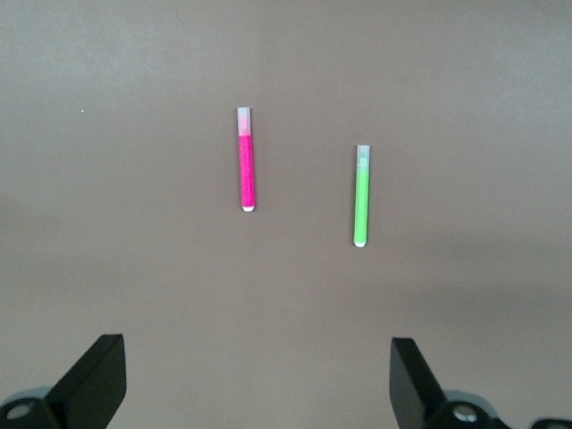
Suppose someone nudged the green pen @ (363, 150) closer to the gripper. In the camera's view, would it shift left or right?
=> left
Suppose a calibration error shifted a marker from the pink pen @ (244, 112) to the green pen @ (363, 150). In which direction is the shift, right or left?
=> right
